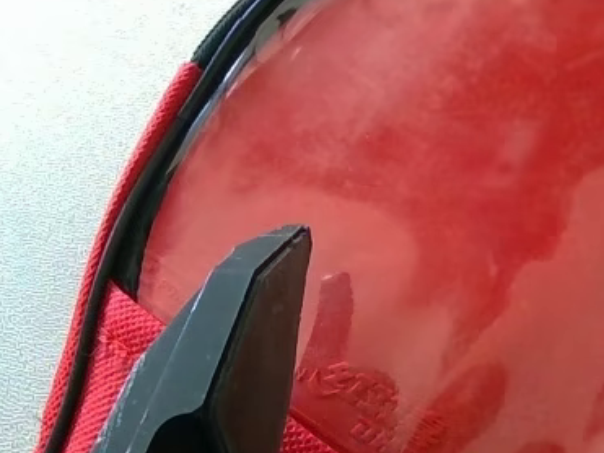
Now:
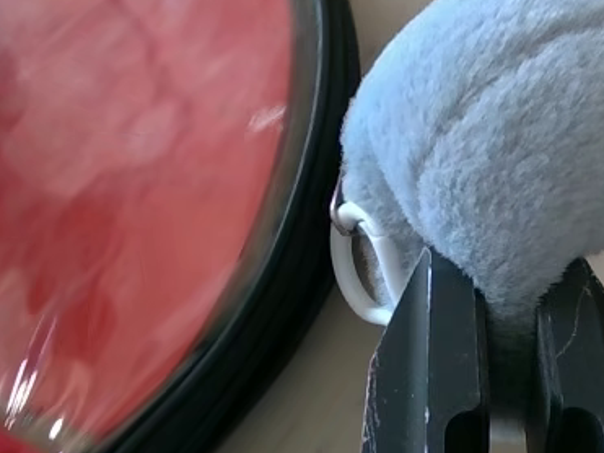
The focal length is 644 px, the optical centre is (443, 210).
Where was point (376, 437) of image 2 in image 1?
on the gripper
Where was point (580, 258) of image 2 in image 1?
on the gripper
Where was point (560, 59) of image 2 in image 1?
out of view
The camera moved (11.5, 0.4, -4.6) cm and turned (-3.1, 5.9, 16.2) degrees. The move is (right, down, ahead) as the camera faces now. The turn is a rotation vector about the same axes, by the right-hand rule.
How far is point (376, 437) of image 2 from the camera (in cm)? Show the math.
Match in image 1: it moves with the camera, so can't triangulate
Estimated depth ≈ 8.0 cm
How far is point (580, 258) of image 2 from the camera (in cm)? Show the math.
Match in image 1: it moves with the camera, so can't triangulate
Estimated depth ≈ 10.2 cm
